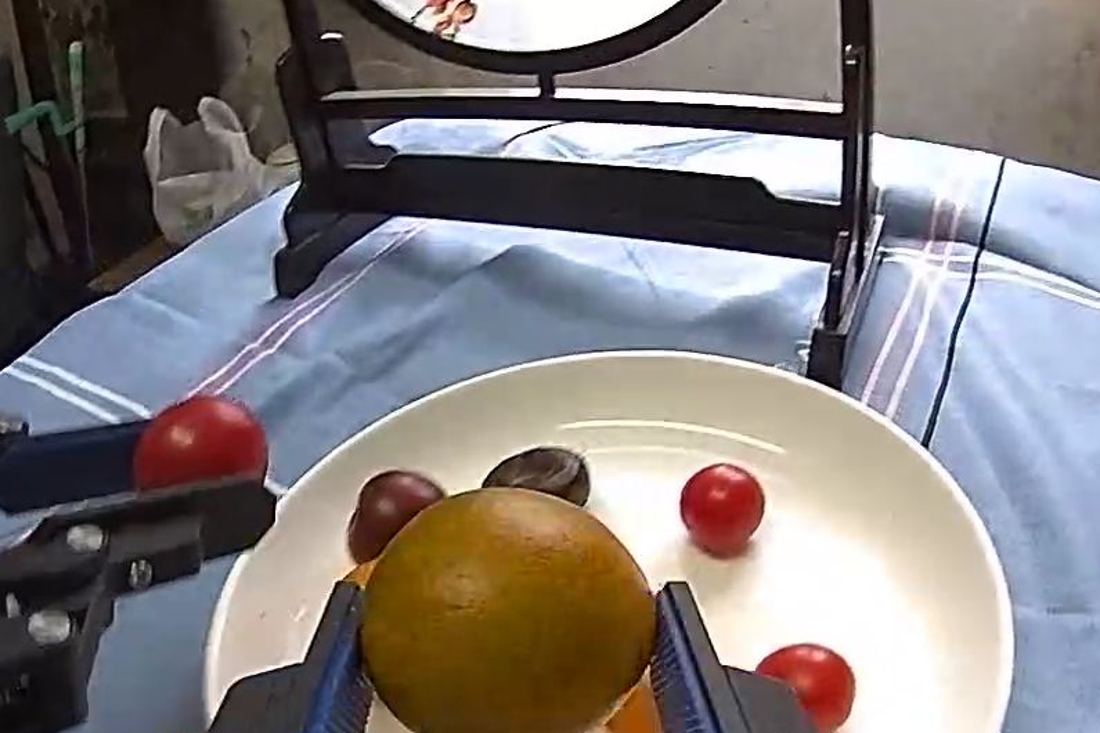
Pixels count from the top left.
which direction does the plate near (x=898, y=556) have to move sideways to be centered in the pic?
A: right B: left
B

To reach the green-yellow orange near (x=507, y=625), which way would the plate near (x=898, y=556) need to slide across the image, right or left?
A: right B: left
B

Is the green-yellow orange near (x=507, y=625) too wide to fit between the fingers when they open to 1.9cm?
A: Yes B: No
A

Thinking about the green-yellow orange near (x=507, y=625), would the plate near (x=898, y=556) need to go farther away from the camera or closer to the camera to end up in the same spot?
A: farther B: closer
B

